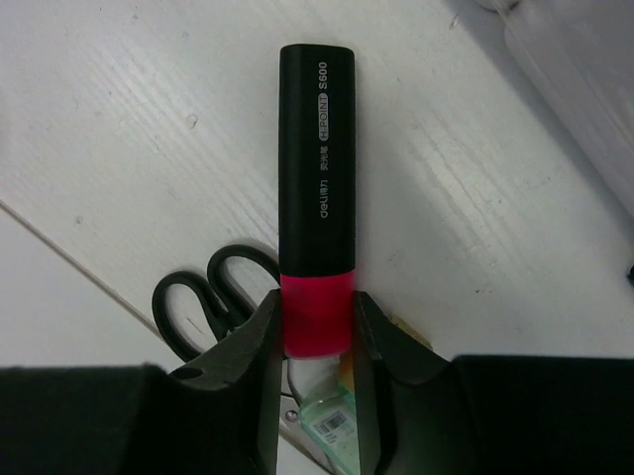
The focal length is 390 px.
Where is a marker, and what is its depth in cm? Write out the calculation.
Pixel: (315, 73)
Opposite edges: (317, 46), (317, 357)
Apparent size = 357 - 46 = 311 px
Actual size ≈ 10.2 cm
Distance from the camera = focal length · actual size / apparent size = 390 · 10.2 / 311 = 12.8 cm
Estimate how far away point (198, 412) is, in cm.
4.7
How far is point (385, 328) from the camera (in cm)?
10.3
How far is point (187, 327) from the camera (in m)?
0.16
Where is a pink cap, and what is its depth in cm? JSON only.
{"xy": [315, 302], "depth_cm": 13.2}
